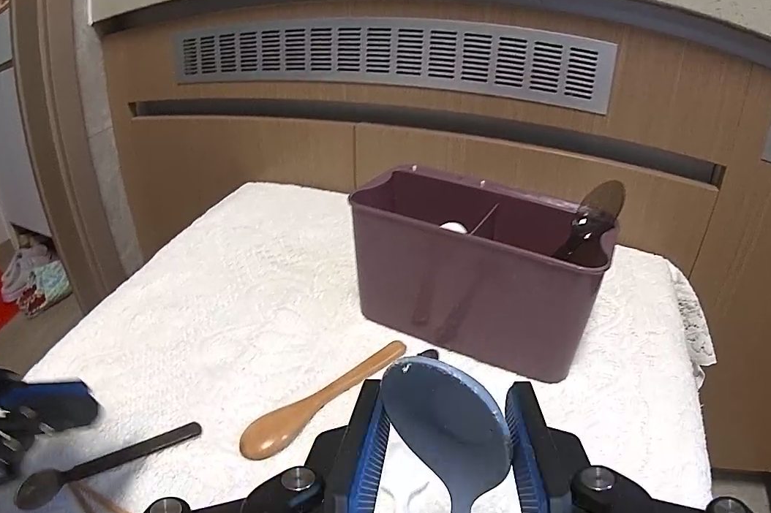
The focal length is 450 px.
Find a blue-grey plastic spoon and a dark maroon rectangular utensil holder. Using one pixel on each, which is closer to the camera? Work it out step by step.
Blue-grey plastic spoon: at (448, 418), depth ≈ 10.7 cm
Dark maroon rectangular utensil holder: at (492, 296), depth ≈ 30.2 cm
Comparison: 10.7 < 30.2
Answer: blue-grey plastic spoon
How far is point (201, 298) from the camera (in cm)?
37.3
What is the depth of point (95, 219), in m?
0.626
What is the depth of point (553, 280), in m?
0.276
